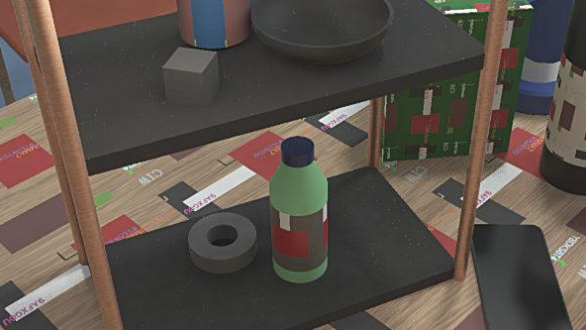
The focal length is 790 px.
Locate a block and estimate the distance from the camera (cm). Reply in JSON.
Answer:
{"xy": [191, 77], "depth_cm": 56.5}

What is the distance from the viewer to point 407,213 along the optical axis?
0.85 meters

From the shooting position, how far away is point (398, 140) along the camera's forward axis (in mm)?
920

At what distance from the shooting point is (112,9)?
194.0cm

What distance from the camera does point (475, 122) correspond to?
2.205 ft

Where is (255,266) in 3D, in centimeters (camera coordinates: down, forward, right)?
(10.0, 78.9, -3.7)

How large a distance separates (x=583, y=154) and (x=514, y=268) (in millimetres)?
159

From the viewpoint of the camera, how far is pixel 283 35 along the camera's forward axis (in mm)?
652

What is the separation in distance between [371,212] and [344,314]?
13.7 cm

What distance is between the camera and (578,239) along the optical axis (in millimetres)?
830

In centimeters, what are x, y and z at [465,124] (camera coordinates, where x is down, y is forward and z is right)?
(-4.7, 91.6, 20.0)

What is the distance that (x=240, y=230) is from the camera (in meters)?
0.80

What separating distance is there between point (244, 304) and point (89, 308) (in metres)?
0.15

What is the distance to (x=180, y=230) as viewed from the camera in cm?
83.2
